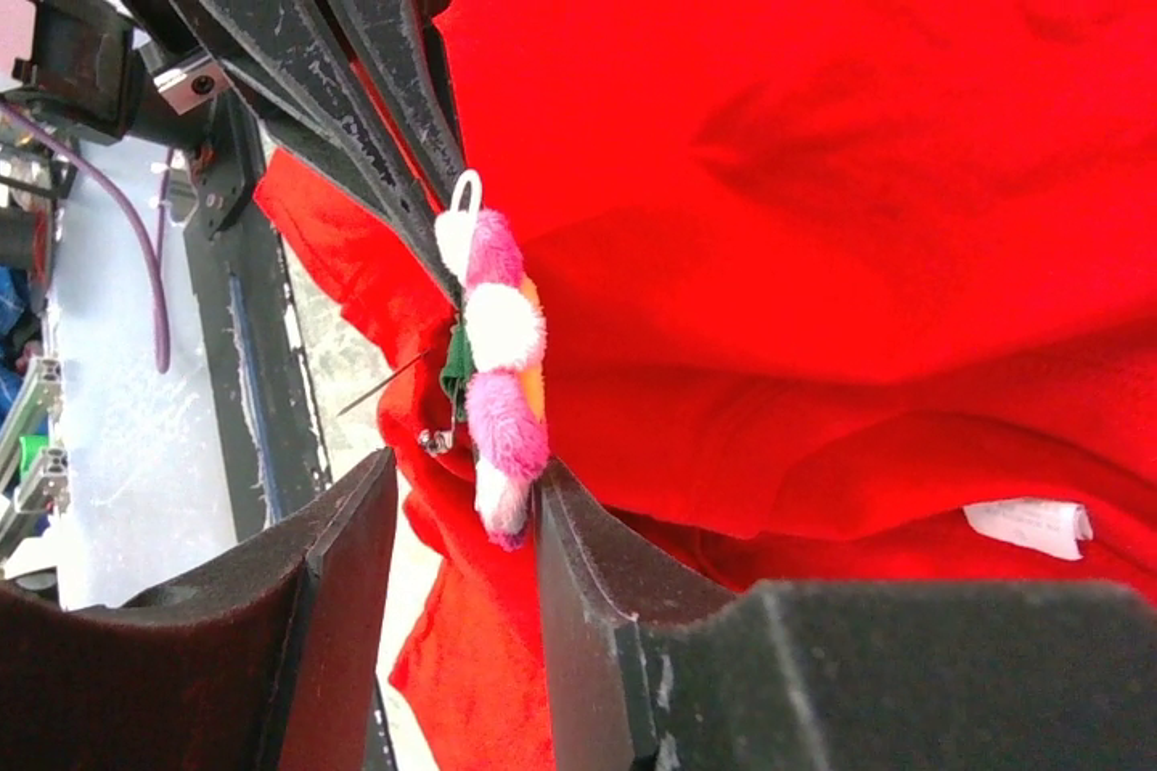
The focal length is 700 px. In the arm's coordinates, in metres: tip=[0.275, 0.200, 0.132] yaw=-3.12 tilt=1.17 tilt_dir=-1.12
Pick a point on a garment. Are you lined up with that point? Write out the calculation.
Garment: pixel (823, 191)
Spot straight below the gripper: (645, 469)
Error right in the image ≈ 0.038 m
Error up in the image ≈ 0.084 m
Image right, in the arm's axes = (cos(yaw), sin(yaw)) = (cos(-3.12), sin(-3.12)) = (-1.000, -0.022)
Image up, in the arm's axes = (-sin(yaw), cos(yaw)) = (0.022, -1.000)
Move = error right × image right + error up × image up = 0.038 × (-1.000, -0.022) + 0.084 × (0.022, -1.000) = (-0.036, -0.085) m
Goal = tip + move = (0.275, 0.200) + (-0.036, -0.085) = (0.239, 0.115) m
Length of the move = √((-0.036)² + (-0.085)²) = 0.092 m
Lined up (within 0.02 m)? 0.092 ≥ 0.02, so no
